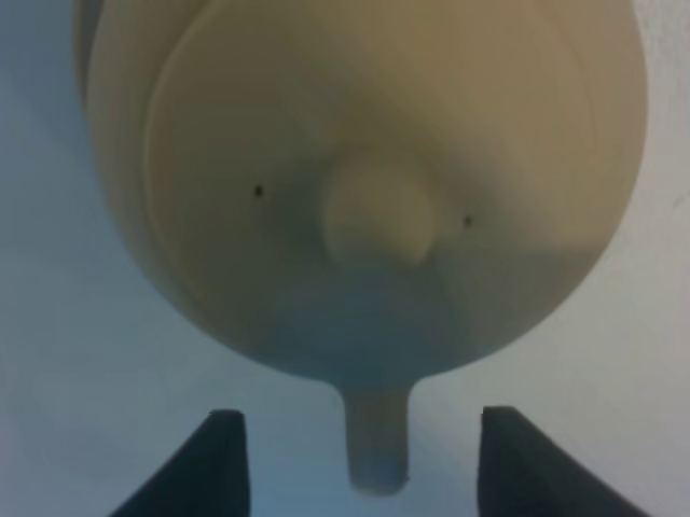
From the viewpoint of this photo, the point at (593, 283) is 18 cm away.
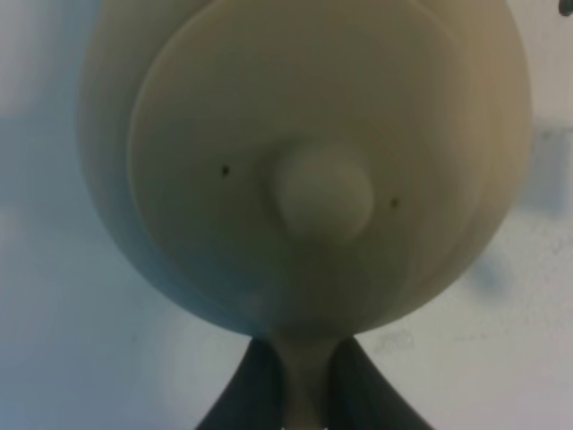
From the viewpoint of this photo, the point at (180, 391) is 20 cm away.
